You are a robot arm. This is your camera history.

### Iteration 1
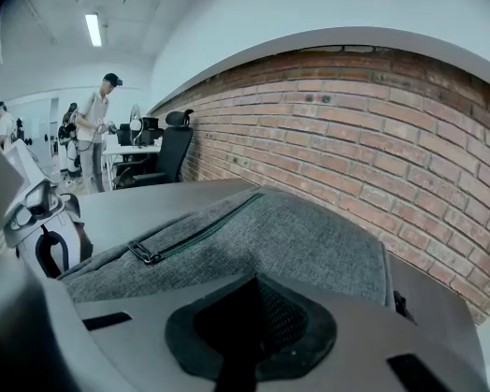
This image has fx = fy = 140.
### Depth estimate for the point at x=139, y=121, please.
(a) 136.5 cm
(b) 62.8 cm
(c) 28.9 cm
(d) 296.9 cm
a

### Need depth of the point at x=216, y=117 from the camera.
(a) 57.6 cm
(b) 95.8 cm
b


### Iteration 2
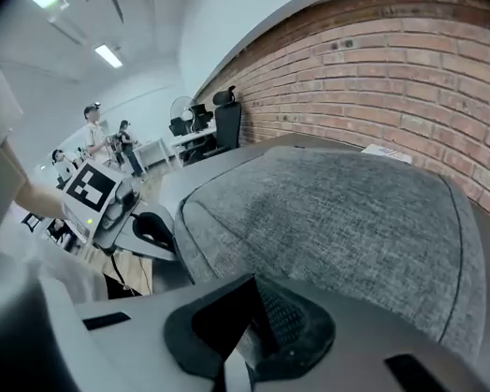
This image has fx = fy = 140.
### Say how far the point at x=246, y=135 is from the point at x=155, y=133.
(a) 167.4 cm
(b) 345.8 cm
b

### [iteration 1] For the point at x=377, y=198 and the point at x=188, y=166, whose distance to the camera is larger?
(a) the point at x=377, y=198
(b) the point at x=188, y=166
b

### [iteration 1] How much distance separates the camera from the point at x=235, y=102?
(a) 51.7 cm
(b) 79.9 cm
b

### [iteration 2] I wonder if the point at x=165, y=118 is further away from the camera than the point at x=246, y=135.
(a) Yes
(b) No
a

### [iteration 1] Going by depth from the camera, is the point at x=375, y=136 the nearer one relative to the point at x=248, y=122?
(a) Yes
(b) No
a

